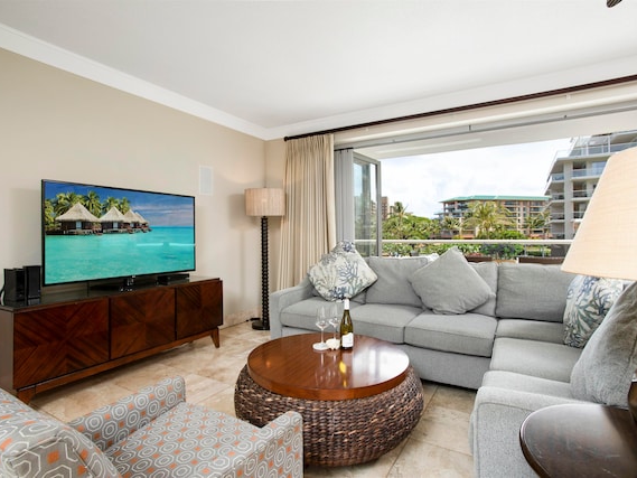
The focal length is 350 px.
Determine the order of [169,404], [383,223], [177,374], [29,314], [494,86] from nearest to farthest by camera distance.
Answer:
[169,404] < [29,314] < [177,374] < [494,86] < [383,223]

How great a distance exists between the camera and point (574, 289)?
2213 mm

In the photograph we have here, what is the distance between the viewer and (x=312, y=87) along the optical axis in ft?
11.6

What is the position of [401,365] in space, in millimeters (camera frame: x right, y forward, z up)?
(455, 1923, -694)

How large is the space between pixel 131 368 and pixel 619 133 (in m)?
5.15

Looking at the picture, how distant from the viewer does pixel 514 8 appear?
7.58ft

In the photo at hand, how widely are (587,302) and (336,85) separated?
2.77 m

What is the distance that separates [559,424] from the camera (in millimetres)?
941

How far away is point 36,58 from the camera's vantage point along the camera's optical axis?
2707 millimetres

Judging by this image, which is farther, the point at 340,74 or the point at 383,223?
the point at 383,223

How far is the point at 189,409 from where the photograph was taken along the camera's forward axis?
146cm

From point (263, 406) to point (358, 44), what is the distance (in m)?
2.61

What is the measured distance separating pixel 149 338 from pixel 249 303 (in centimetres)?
177

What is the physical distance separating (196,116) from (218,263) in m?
1.70

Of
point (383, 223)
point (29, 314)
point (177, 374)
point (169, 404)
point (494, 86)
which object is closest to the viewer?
point (169, 404)

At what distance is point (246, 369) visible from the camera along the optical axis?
77.7 inches

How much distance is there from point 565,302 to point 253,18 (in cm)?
298

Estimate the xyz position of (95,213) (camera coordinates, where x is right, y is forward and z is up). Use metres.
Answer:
(-1.78, 2.85, 0.21)

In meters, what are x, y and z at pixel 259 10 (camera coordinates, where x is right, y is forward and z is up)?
(-0.39, 2.34, 1.51)

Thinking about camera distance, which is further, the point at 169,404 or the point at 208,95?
the point at 208,95

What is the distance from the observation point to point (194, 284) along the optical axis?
336 cm

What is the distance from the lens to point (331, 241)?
441cm

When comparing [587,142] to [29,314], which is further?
[587,142]
